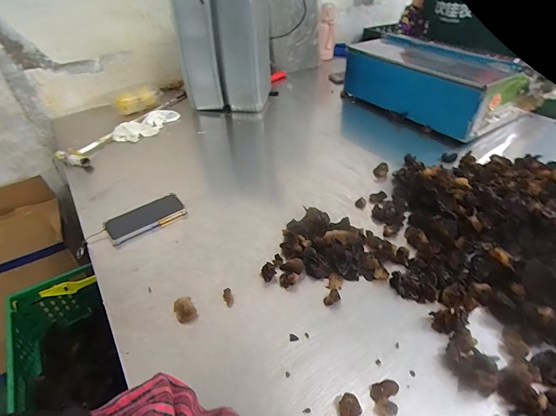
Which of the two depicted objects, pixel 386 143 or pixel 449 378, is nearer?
pixel 449 378

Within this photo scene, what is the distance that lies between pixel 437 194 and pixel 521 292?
0.747ft

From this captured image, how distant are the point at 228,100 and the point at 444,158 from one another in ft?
2.33

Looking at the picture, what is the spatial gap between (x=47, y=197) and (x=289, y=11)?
47.23 inches

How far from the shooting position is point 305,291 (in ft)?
1.90

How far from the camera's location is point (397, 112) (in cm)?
107.1

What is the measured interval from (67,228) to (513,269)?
1.27 metres

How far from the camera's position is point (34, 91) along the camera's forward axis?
1112 millimetres

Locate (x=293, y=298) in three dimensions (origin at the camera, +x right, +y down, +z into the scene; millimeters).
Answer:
(27, 157, 568)

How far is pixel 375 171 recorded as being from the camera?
2.708ft

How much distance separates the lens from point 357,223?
0.69m

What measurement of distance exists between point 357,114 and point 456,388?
3.080 feet

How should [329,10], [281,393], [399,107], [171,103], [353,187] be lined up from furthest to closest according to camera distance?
[329,10] > [171,103] > [399,107] > [353,187] > [281,393]

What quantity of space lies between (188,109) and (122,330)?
836 millimetres

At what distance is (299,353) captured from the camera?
0.49m

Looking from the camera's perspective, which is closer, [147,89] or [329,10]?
[147,89]

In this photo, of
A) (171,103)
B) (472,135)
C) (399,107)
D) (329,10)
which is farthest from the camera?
(329,10)

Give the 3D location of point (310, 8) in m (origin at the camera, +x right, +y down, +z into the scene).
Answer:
(0.129, -0.793, 1.300)

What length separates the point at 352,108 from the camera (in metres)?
1.19

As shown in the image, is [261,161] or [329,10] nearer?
[261,161]

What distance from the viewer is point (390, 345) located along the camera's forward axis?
0.49 meters

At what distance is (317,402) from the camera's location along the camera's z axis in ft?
1.43

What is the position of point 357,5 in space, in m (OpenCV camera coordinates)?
(0.406, -1.033, 1.670)
